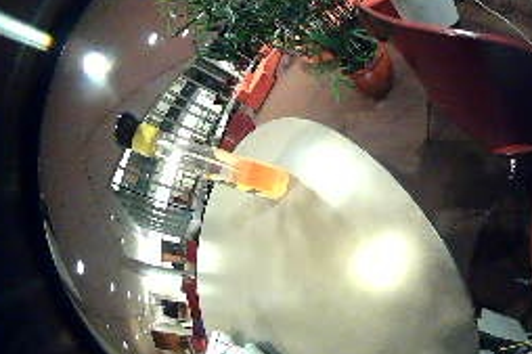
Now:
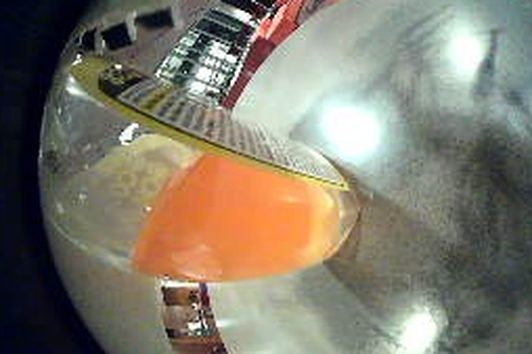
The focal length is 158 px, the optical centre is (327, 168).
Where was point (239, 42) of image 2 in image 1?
[224, 93]
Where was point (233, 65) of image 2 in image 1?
[218, 115]
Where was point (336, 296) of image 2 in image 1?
[250, 238]
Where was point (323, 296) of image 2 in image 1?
[248, 241]
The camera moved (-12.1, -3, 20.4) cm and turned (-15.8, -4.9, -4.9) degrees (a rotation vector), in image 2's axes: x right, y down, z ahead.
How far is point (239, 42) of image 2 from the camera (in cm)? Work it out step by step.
In image 1: (224, 93)
Lens distortion: too large to triangulate
Depth ≈ 375.4 cm
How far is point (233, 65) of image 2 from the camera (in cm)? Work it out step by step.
In image 1: (218, 115)
Lens distortion: too large to triangulate
Depth ≈ 368.9 cm
